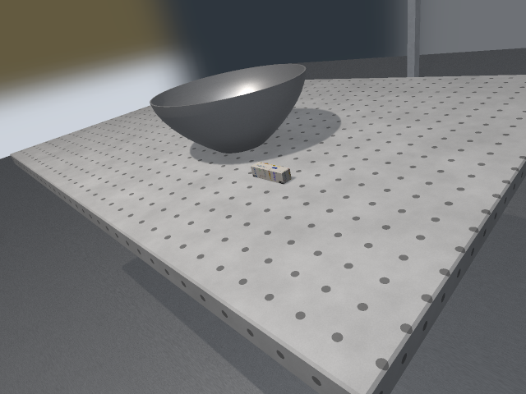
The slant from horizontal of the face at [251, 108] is 66 degrees.
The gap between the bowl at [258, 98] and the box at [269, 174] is 5.5 centimeters.
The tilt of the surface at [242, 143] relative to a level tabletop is 42 degrees.
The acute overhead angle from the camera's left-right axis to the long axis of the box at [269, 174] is 45 degrees.
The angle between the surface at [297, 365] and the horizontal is 90 degrees.
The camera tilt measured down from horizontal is 28 degrees.
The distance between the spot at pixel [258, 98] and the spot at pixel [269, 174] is 10.2 centimeters.
